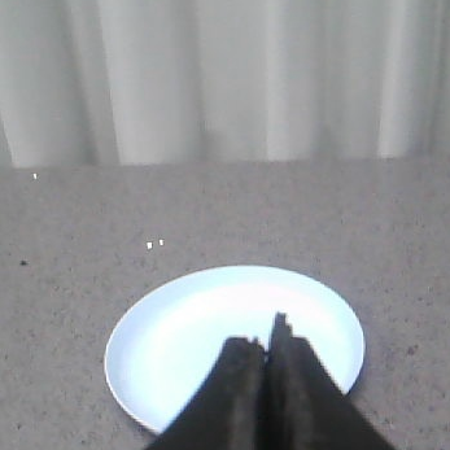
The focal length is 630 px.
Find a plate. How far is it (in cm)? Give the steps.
Location: (166, 343)
Opposite edges: (105, 366), (354, 314)
Size in the image = √((354 - 105)² + (366 - 314)²) = 254 px
Physical size ≈ 18.2 cm
Depth = focal length × physical size / size in the image = 630 × 18.2 / 254 = 45.1 cm
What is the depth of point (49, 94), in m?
0.72
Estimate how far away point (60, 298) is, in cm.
53.7
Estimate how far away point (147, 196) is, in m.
0.68
